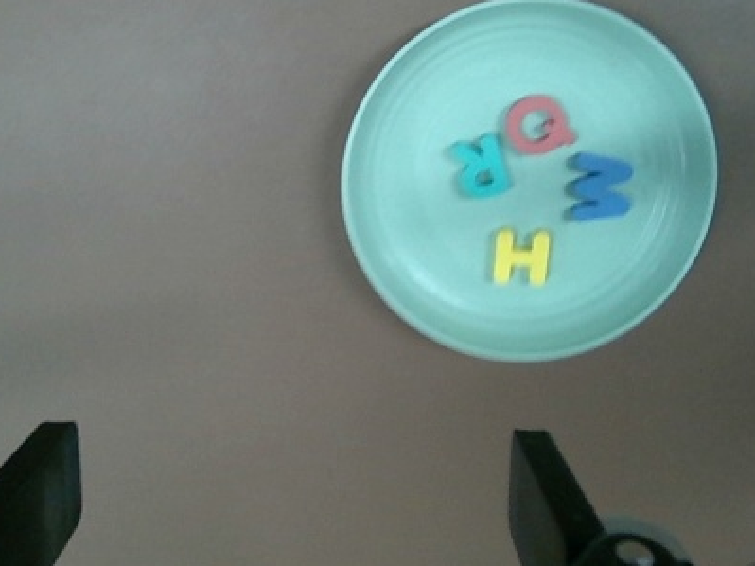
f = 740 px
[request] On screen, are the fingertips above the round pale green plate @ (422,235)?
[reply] no
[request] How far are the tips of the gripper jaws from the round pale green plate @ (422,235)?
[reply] about 10.7 inches
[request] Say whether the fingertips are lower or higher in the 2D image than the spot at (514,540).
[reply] higher
